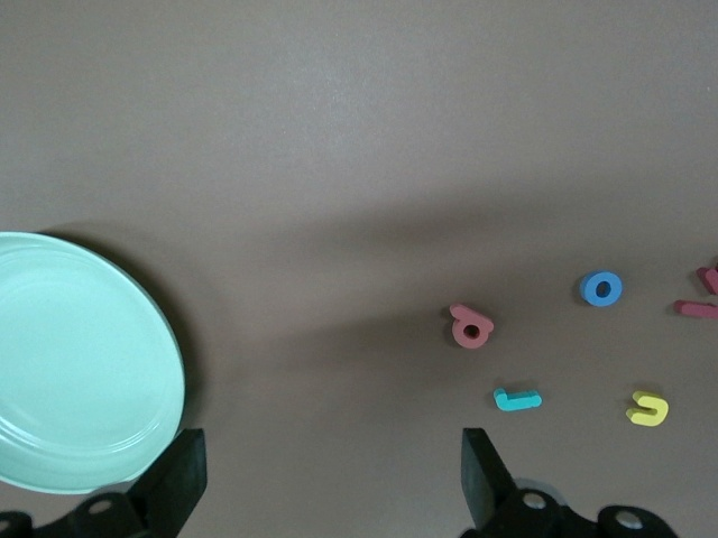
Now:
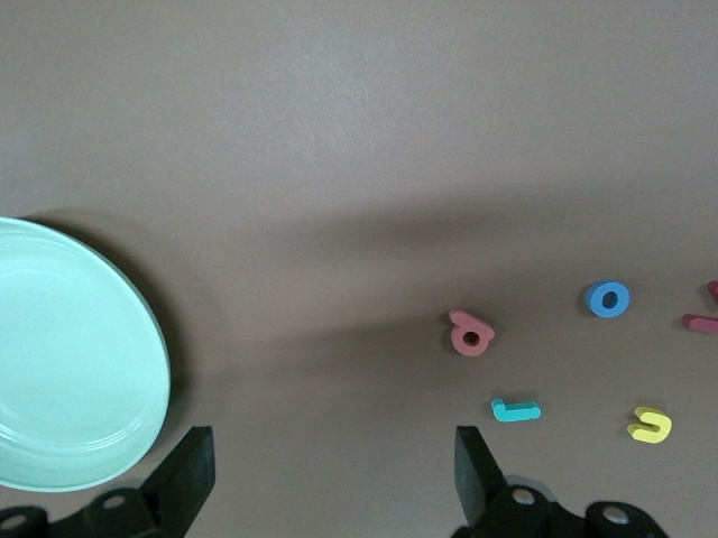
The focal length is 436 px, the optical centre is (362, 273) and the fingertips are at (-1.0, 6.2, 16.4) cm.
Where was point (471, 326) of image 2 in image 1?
[471, 319]
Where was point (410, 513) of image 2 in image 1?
[419, 504]
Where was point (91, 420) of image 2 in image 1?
[109, 424]
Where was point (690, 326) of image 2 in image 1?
[682, 312]
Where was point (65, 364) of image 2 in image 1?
[83, 371]
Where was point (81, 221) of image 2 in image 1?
[94, 233]
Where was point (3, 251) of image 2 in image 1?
[21, 265]
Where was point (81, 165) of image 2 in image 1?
[92, 180]
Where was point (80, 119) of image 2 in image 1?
[90, 136]
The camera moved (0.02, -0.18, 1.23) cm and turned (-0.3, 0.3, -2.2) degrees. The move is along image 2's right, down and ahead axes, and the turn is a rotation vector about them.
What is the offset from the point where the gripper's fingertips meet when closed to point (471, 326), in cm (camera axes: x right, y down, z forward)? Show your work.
In image 1: (471, 319)
Lens distortion: small
With the camera's turn undone = (471, 319) rotated by (0.3, -0.3, 2.2) degrees = (467, 321)
Shift in y = 321 - 326 = -5 px, too small to triangulate
Estimated depth: about 28.5 cm
Right of the camera = (x - centre x) * depth / focal length = (471 - 362) * 28.5 / 436 = 7.1 cm
Down from the camera = (y - centre y) * depth / focal length = (326 - 273) * 28.5 / 436 = 3.5 cm
From the fingertips = (right, down, depth) - fingertips = (7.1, 3.5, 28.5) - (-1.0, 6.2, 16.4) = (8.1, -2.7, 12.1) cm
Between the fingers? no
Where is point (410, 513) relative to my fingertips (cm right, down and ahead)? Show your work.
In image 1: (419, 504)
Lens distortion: small, but there's too little parallax to triangulate reliably
Estimated depth: about 33.4 cm
Right of the camera: about 3.7 cm
Down from the camera: about 18.6 cm
From the fingertips = (right, down, depth) - fingertips = (3.7, 18.6, 33.4) - (-1.0, 6.2, 16.4) = (4.7, 12.4, 17.0) cm
Between the fingers? no
